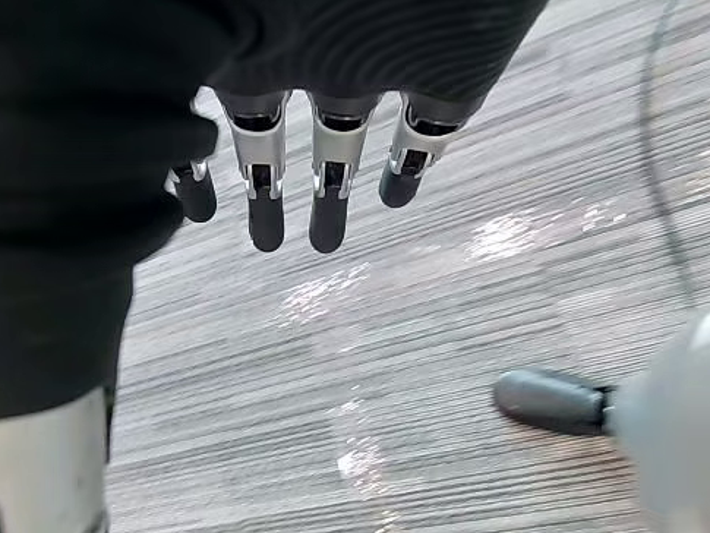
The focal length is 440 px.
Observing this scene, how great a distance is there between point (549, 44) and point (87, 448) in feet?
2.267

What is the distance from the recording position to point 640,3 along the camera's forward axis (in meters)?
0.589

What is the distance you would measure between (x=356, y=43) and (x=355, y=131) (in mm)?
59

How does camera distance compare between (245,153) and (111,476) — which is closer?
(245,153)

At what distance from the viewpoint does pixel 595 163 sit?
571mm

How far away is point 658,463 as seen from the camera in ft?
0.637

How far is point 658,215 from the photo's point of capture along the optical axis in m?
0.548

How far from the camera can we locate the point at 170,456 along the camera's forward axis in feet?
2.123

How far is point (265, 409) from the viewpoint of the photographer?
620mm

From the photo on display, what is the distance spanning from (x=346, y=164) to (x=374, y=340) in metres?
0.476

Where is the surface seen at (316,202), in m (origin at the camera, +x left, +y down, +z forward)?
(0.014, -0.023, 0.158)

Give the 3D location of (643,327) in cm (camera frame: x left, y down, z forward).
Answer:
(-31.4, 6.7, 53.3)

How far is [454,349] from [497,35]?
0.532 meters

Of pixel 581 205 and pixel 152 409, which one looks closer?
pixel 581 205

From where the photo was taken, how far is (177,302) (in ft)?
2.253

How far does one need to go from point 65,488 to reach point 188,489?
2.233 feet

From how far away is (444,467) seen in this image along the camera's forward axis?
555 millimetres

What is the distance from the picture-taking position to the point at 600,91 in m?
0.583

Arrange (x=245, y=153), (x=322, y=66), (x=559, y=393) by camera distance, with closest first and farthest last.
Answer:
(x=322, y=66) < (x=245, y=153) < (x=559, y=393)

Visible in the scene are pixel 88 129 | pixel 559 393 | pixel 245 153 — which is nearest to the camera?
pixel 88 129

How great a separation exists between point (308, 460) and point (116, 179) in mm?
612

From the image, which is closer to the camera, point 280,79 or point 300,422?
point 280,79

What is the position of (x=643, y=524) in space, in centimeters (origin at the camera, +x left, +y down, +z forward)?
(-29.9, 27.0, 50.3)
